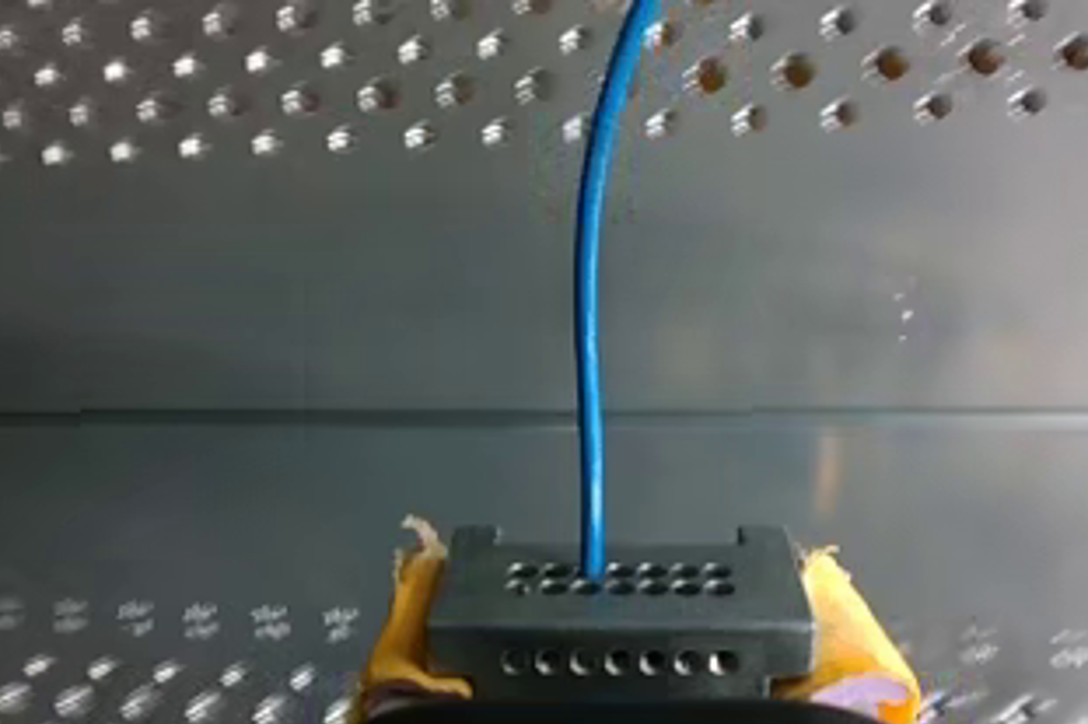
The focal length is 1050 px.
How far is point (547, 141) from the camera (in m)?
0.252
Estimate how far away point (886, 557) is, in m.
0.249
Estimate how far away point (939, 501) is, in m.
0.245
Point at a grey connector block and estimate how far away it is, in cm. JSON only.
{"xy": [687, 627], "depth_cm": 11.1}
